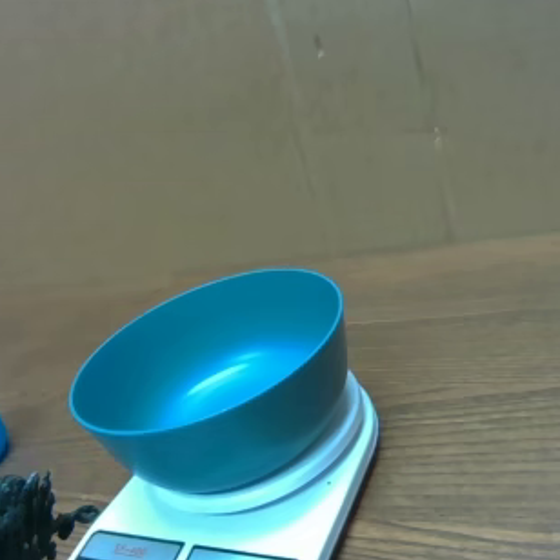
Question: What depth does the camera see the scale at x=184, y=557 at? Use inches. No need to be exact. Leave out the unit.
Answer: 12

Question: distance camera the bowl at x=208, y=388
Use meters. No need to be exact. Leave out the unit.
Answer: 0.42

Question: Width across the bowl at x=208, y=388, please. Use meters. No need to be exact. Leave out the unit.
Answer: 0.13

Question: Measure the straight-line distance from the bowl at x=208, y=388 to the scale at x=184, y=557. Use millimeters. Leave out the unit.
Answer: 128

